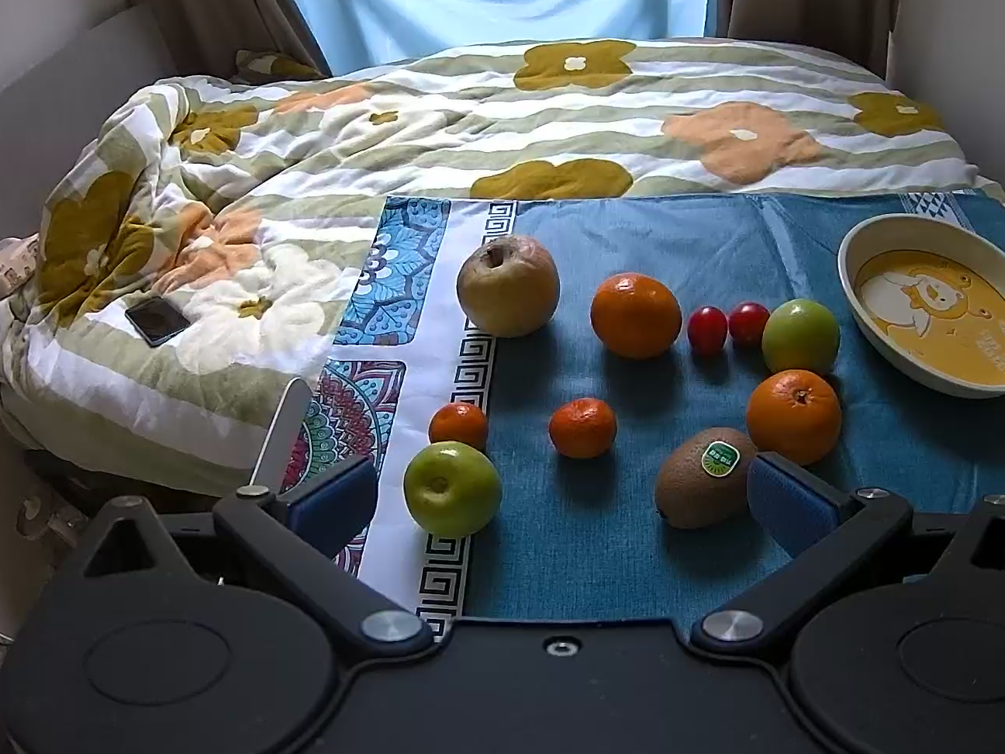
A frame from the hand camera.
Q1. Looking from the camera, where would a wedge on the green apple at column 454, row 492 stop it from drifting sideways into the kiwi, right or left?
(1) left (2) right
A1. 2

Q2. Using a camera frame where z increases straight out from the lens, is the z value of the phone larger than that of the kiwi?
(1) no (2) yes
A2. 2

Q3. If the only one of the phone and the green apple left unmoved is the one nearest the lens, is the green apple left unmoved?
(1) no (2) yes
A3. 2

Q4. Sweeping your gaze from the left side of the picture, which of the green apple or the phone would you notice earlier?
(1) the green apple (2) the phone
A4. 2

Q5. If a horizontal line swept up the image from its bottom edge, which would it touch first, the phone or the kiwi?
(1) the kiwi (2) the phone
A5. 1

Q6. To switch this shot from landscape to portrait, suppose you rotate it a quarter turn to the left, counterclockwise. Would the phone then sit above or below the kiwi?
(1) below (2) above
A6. 1

